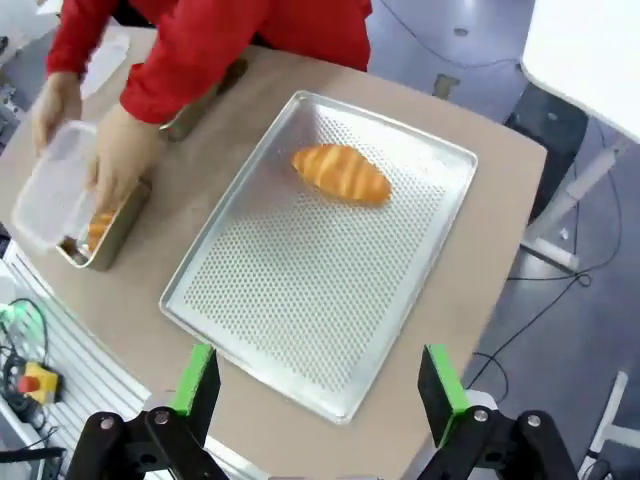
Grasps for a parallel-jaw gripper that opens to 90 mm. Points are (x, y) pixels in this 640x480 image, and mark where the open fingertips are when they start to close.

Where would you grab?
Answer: [[335, 204], [364, 151]]

